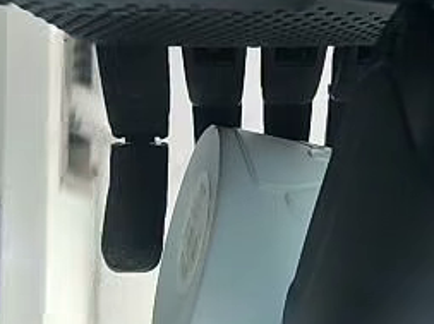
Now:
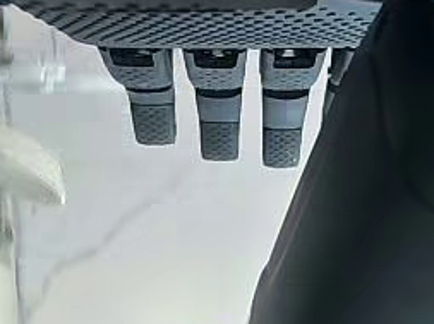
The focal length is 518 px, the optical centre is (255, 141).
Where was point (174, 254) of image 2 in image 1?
hidden
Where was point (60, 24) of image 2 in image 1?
on the gripper
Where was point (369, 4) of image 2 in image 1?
on the gripper
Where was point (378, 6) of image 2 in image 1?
on the gripper
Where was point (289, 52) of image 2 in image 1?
on the gripper
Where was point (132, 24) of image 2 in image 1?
on the gripper
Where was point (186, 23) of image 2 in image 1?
on the gripper
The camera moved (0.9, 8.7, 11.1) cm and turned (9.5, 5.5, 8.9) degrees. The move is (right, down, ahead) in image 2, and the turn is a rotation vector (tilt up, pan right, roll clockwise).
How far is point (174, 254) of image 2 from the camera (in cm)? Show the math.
Same point in image 1: hidden, so can't triangulate
Depth ≈ 83.8 cm
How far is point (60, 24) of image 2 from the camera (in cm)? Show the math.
Same point in image 1: it moves with the camera, so can't triangulate
Depth ≈ 10.3 cm
